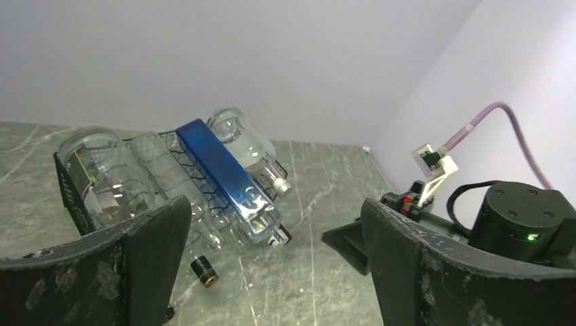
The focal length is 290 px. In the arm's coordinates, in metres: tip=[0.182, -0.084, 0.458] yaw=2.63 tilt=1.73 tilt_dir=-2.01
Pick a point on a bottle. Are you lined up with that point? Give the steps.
Bottle: pixel (111, 181)
Going straight down, the gripper lands: below the picture
Offset right in the picture ≈ -0.161 m
Offset up in the picture ≈ 0.196 m
Picture right, in the arm's axes = (cos(yaw), sin(yaw)) = (cos(2.63), sin(2.63)) = (-0.872, 0.490)
Picture up, in the arm's axes = (-sin(yaw), cos(yaw)) = (-0.490, -0.872)
Move = offset right × picture right + offset up × picture up = -0.161 × (-0.872, 0.490) + 0.196 × (-0.490, -0.872) = (0.044, -0.250) m
Goal = tip + move = (0.182, -0.084) + (0.044, -0.250) = (0.226, -0.334) m
Distance to move = √(0.044² + (-0.250)²) = 0.254 m
Lined up (within 0.02 m)? 0.254 ≥ 0.02, so no
